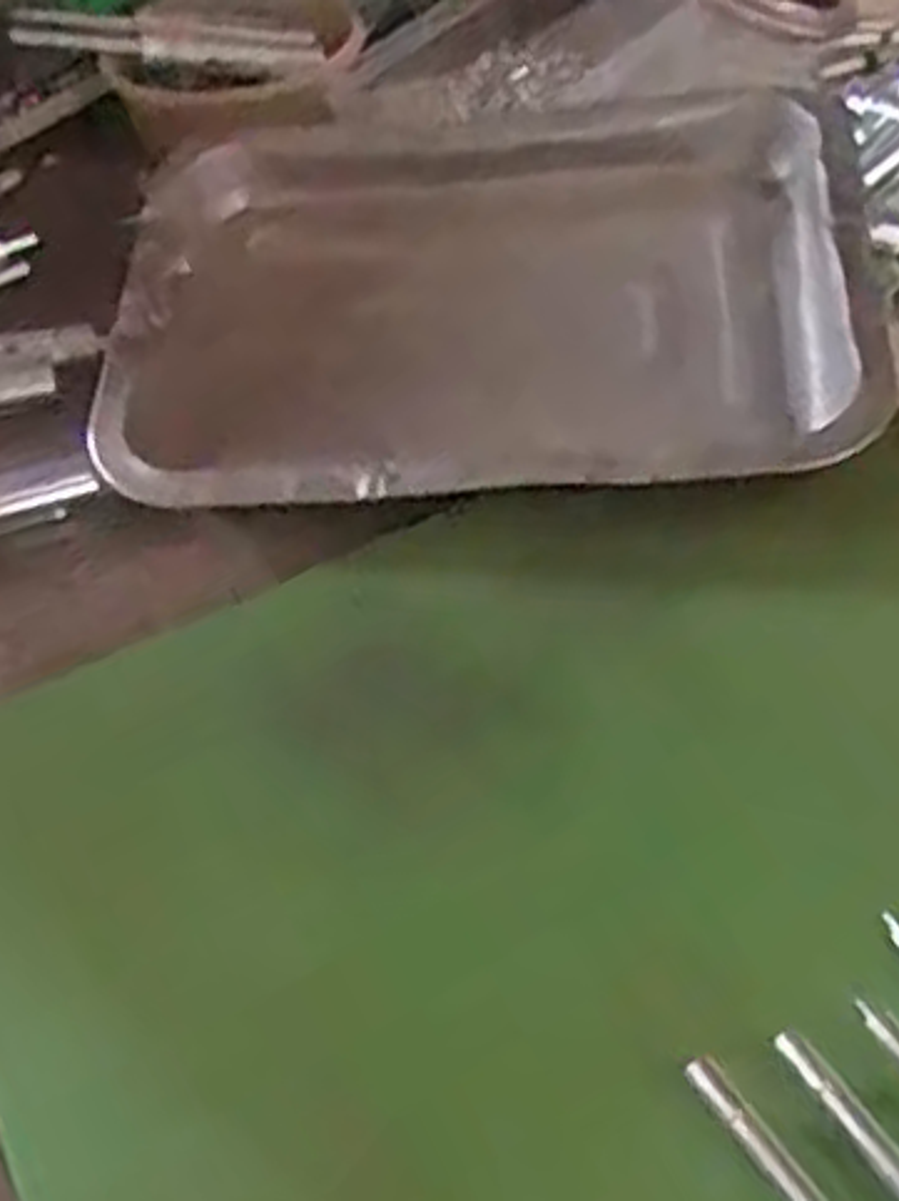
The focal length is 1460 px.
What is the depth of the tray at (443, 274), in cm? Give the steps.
Edges: (103, 360), (884, 299)
Physical span ~ 27.8 cm
Span in pixels = sqrt((884 - 103)**2 + (360 - 299)**2) = 783 px
Depth = focal length * physical span / span in pixels = 1460 * 27.8 / 783 = 51.8 cm
